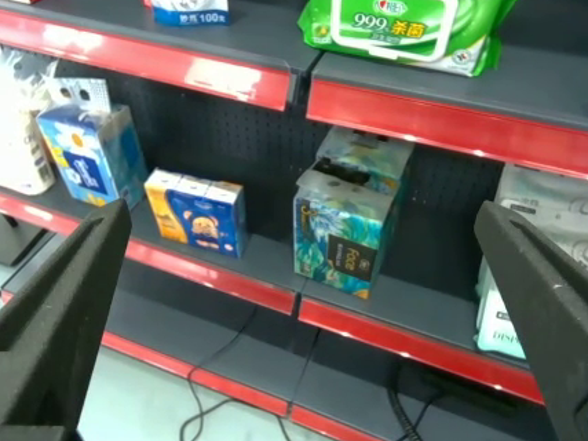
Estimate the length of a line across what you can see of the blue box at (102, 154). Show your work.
Actual size ≈ 14.9 cm
Edges: (58, 168), (138, 144)
Apparent size = √((138 - 58)² + (168 - 144)²) = 84 px
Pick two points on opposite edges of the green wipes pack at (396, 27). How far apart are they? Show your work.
Actual size ≈ 19.2 cm
Edges: (300, 27), (496, 27)
Apparent size = 496 - 300 = 196 px
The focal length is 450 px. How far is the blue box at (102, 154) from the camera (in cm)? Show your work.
Depth = focal length × actual size / apparent size = 450 × 14.9 / 84 = 79.8 cm
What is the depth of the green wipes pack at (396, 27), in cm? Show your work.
Depth = focal length × actual size / apparent size = 450 × 19.2 / 196 = 44.1 cm
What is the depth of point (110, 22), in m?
0.518
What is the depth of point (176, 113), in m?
0.930
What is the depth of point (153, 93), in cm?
91.2
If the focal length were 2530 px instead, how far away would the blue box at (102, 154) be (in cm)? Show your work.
Depth = focal length × actual size / apparent size = 2530 × 14.9 / 84 = 448.8 cm
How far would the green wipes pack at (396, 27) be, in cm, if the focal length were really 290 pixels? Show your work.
Depth = focal length × actual size / apparent size = 290 × 19.2 / 196 = 28.4 cm
